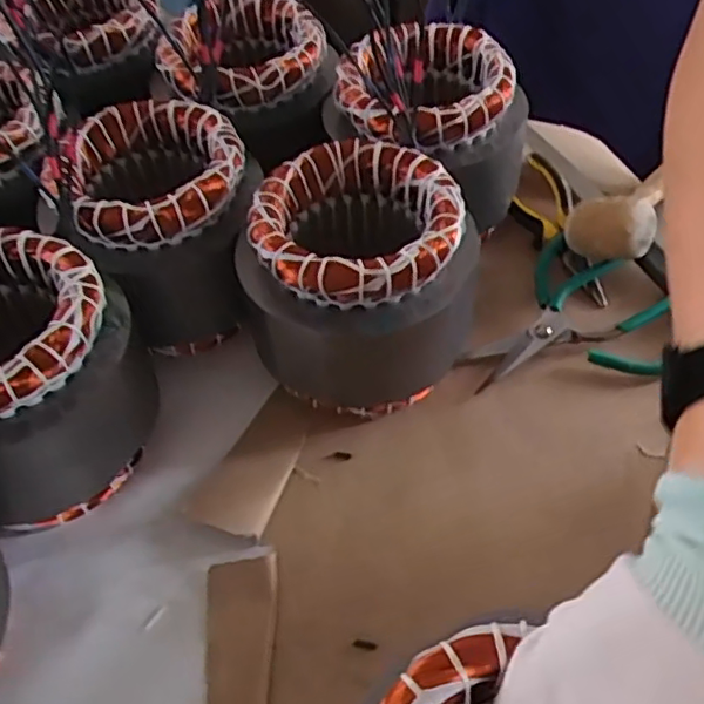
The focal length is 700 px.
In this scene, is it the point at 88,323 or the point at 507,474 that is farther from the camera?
the point at 507,474

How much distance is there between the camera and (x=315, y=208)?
0.475m

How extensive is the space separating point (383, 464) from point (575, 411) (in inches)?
5.36

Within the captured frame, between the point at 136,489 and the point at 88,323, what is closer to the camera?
the point at 88,323

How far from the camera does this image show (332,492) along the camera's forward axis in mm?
456

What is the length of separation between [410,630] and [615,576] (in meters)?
0.180

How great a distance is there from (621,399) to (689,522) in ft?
0.855

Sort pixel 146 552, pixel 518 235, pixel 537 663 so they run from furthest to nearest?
pixel 518 235, pixel 146 552, pixel 537 663

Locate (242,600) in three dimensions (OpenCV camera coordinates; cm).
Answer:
(-6.4, 14.4, 40.7)

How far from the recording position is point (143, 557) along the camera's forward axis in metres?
0.430

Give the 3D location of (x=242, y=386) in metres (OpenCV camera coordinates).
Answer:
(-0.080, 0.025, 0.512)

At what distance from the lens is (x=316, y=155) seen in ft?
1.529

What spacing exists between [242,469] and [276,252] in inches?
5.93

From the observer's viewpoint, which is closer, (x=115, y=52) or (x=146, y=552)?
(x=146, y=552)

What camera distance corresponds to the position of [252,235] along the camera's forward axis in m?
0.423

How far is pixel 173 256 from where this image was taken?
1.532 ft

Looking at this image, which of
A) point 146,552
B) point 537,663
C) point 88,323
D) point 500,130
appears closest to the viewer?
point 537,663

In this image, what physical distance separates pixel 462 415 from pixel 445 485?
0.053 meters

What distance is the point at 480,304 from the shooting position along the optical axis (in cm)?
55.1

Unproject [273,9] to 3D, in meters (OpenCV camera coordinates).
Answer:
(-0.068, -0.299, 0.614)

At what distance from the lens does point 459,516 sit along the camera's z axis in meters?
0.445

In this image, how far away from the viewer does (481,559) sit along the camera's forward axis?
0.426m

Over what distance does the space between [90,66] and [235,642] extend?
1.549ft
